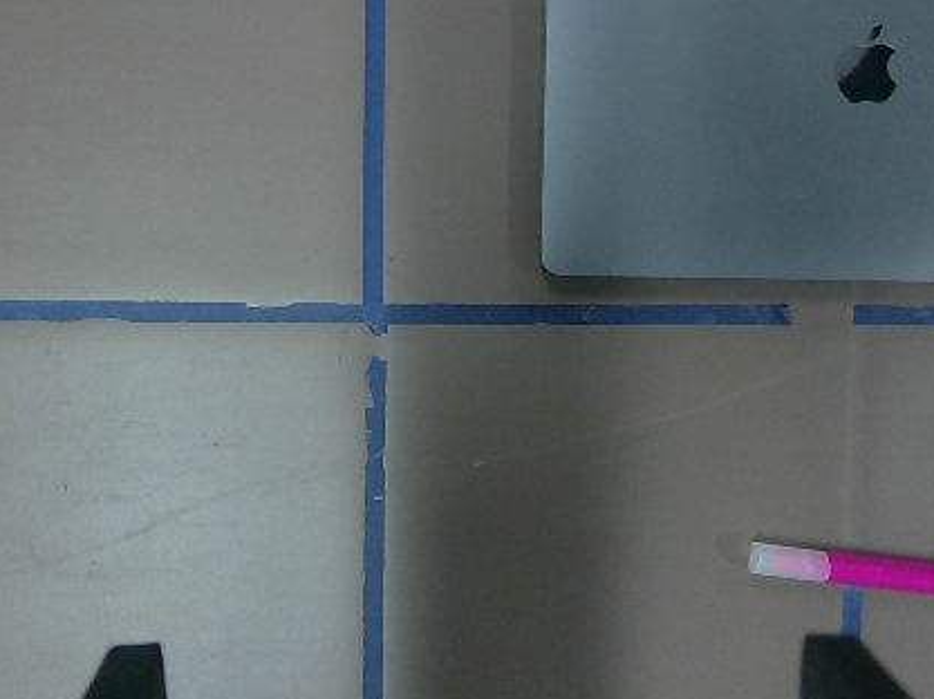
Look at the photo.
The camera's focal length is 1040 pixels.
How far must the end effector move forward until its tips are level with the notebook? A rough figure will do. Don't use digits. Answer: three hundred sixty millimetres
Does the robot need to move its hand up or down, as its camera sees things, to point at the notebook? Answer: up
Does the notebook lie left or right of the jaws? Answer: right
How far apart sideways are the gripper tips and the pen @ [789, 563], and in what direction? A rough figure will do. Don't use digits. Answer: right by one hundred seventy-nine millimetres
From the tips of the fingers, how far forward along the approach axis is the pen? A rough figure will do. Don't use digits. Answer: three hundred forty-two millimetres
